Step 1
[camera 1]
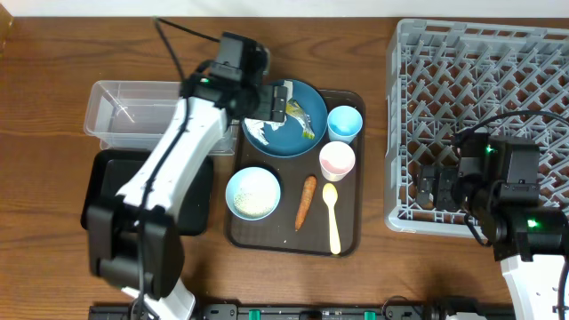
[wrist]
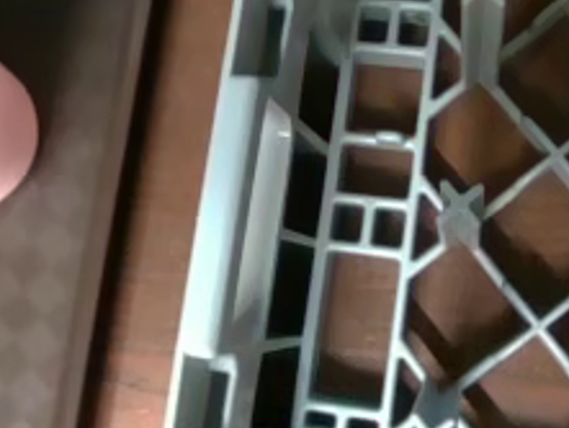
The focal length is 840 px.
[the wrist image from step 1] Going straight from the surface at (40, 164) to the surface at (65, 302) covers 5.2 cm.
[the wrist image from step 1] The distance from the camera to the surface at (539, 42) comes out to 27.9 cm.
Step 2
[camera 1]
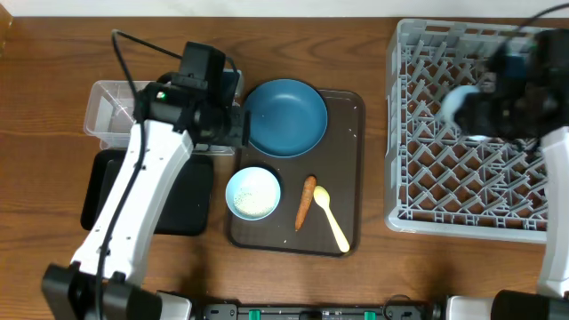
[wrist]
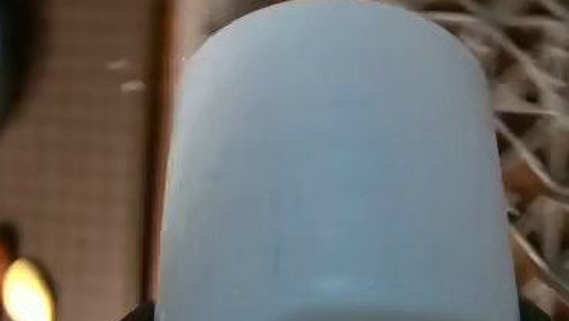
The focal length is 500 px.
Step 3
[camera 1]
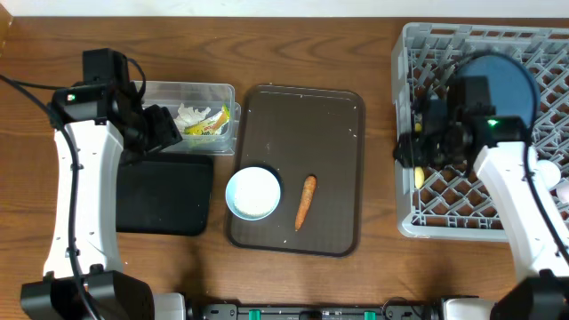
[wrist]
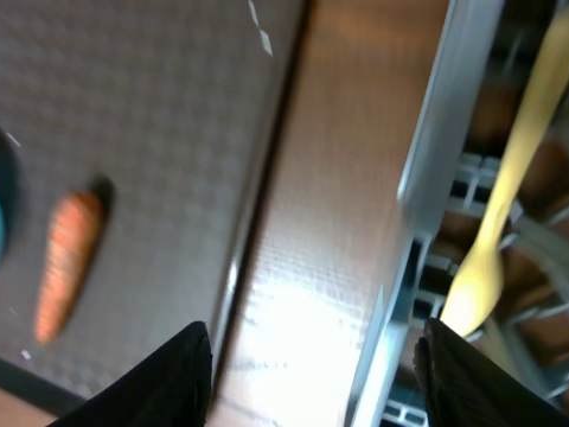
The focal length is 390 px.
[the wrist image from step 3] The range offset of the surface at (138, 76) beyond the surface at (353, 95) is 3.7 cm.
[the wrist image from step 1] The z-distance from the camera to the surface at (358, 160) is 28.4 cm.
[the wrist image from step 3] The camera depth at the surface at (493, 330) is 18.8 cm.
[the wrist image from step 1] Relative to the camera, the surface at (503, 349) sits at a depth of 26.9 cm.
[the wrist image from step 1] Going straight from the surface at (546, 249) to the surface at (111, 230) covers 15.3 cm.
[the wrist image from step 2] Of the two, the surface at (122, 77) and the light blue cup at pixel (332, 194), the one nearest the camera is the light blue cup at pixel (332, 194).
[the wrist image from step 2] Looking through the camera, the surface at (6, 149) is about 38.8 cm away.
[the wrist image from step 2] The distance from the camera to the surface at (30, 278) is 38.0 cm.
